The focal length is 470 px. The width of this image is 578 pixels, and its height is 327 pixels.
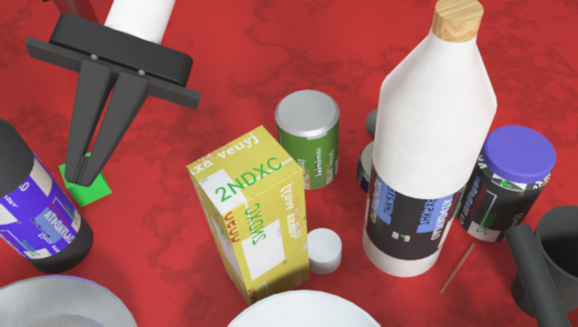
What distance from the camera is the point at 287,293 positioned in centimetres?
44.9

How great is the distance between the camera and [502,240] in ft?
1.76

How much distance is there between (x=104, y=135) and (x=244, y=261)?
16.1cm

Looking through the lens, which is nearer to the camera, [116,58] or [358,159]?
[116,58]

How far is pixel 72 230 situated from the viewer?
53.0cm

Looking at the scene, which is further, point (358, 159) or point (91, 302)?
point (358, 159)

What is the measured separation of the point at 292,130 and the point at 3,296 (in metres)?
0.35

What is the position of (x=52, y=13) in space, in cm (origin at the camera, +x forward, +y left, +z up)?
(89.1, 44.8, 28.4)

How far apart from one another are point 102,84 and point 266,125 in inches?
14.07

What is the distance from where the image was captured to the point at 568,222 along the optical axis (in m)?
0.45

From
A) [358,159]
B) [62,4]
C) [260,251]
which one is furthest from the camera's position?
[62,4]

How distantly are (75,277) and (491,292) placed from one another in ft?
1.46

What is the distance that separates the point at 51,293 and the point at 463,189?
43.5 cm

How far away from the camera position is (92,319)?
1.678ft

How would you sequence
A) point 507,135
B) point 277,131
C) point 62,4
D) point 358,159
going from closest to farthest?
point 507,135 < point 277,131 < point 358,159 < point 62,4

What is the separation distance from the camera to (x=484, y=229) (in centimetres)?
52.2

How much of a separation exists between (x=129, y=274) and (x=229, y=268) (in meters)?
0.14

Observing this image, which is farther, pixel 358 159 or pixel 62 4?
pixel 62 4

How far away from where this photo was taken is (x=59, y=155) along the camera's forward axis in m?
0.67

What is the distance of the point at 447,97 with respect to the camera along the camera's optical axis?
1.075ft

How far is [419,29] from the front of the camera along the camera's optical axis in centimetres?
79.1

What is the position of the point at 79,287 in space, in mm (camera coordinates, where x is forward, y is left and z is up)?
(499, 222, -131)

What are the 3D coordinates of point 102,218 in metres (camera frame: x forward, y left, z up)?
(0.597, 0.236, -0.069)
